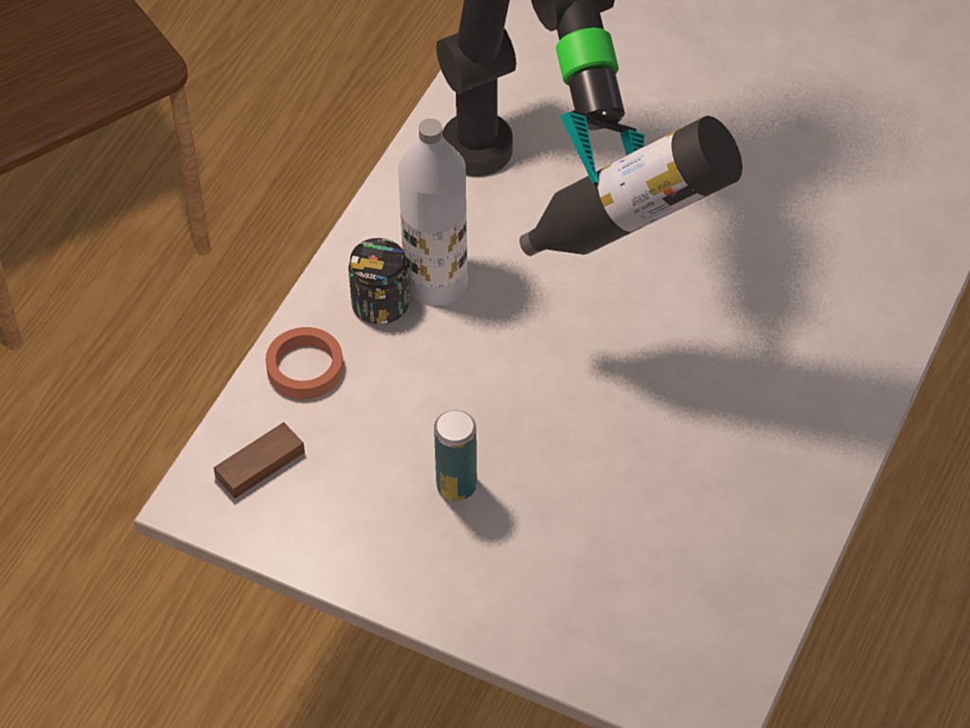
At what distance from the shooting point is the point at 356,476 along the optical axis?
2.916 m

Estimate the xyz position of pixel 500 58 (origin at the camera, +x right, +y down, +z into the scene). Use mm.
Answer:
(21, -416, 3066)

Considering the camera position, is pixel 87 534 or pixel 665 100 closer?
pixel 665 100

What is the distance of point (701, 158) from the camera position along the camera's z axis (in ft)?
8.766

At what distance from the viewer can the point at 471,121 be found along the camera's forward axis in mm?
3157

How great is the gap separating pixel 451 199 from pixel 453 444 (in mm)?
337

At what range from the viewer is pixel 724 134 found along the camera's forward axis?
2.725 m

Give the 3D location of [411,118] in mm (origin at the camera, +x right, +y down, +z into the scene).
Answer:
(-107, -359, 3289)

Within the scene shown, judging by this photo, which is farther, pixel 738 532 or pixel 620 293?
pixel 620 293

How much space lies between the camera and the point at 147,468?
380.6cm

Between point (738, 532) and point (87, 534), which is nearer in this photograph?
point (738, 532)

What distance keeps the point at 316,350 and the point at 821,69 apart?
0.891 metres

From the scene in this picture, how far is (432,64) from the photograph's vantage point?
4.362m

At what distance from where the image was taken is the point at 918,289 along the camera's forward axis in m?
3.094

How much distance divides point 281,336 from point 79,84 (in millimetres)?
895

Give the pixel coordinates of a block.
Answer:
(259, 460)

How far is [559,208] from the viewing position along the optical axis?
2803mm

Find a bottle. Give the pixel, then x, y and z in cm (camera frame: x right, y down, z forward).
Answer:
[434,217], at (-6.6, -19.0, 293.2)

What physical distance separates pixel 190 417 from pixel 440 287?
0.950m
